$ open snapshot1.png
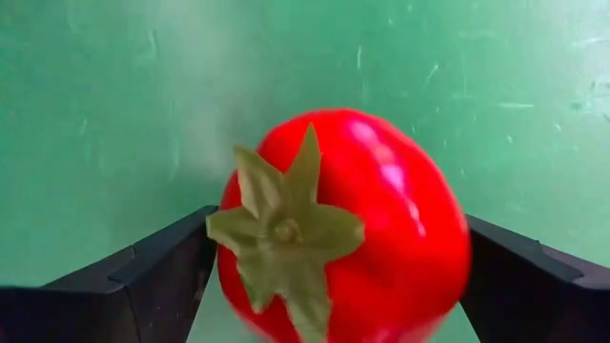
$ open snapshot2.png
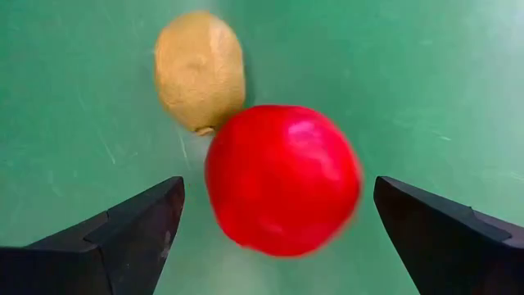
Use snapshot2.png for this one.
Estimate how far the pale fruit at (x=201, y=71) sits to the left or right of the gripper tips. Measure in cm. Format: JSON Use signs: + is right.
{"right_cm": -4}
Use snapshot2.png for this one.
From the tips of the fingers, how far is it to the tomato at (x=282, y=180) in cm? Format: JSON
{"value_cm": 1}
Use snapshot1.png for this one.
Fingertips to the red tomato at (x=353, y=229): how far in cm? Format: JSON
{"value_cm": 4}
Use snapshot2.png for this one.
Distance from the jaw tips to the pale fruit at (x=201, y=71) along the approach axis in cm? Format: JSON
{"value_cm": 3}
